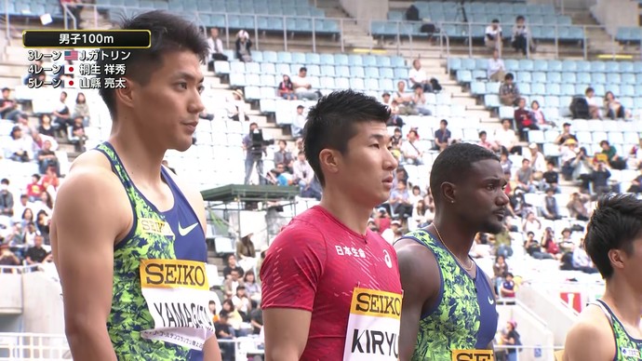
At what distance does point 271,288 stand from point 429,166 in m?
18.3

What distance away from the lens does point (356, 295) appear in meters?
5.03

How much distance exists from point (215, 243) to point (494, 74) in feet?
35.9

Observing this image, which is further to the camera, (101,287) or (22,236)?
(22,236)

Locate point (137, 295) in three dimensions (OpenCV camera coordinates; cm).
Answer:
(-59, 37, 416)

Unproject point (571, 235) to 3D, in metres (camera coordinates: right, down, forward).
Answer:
(4.15, 0.92, 21.53)

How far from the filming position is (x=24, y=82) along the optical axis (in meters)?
22.4

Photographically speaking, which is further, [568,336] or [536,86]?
[536,86]

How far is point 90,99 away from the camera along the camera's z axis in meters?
21.6

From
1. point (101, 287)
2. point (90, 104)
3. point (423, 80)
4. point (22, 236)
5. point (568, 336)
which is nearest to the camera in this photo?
point (101, 287)

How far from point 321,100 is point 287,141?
61.0 ft

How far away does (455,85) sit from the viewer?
1120 inches

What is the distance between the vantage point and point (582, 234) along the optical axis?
21719 mm

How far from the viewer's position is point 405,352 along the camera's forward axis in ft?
18.5

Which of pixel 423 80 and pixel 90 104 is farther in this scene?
pixel 423 80

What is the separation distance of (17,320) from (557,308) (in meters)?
7.55

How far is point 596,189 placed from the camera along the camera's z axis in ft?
77.9

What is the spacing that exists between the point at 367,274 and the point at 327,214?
313 millimetres

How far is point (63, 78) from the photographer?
2044 centimetres

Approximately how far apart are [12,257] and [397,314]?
12328 millimetres

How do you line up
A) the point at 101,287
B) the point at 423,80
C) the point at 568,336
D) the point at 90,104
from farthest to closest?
the point at 423,80, the point at 90,104, the point at 568,336, the point at 101,287

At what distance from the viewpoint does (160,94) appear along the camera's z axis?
4348 millimetres

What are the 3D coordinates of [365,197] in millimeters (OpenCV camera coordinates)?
(178, 69, 5234)
